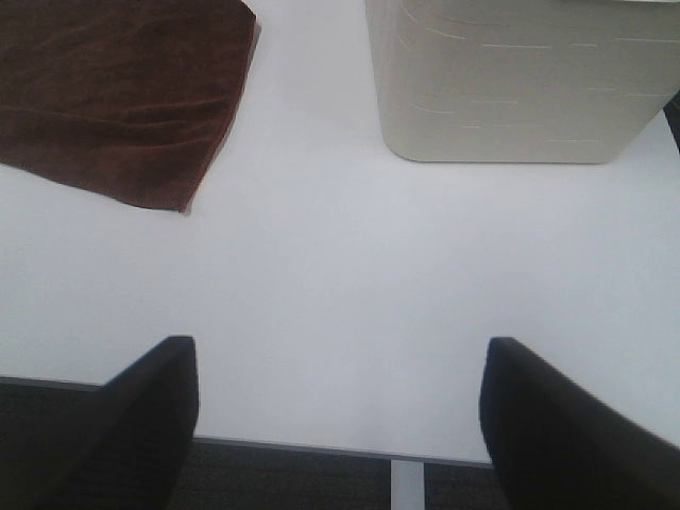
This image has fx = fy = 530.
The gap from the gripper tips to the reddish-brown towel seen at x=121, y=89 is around 42.9 cm.
